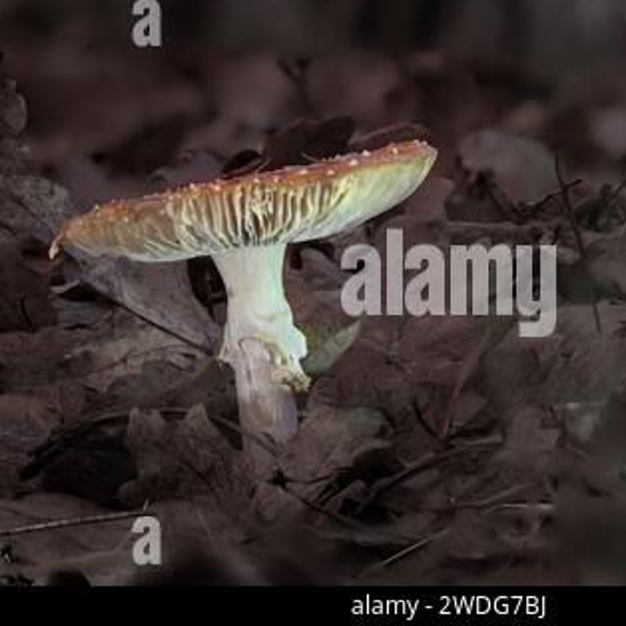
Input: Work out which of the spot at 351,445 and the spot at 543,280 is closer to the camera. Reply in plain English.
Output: Closer: the spot at 351,445
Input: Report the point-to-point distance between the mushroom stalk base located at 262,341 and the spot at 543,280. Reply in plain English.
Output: It comes to 0.120 m.
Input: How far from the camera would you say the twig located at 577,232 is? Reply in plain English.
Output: About 0.804 m from the camera.
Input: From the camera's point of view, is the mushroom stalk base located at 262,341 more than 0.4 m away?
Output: yes
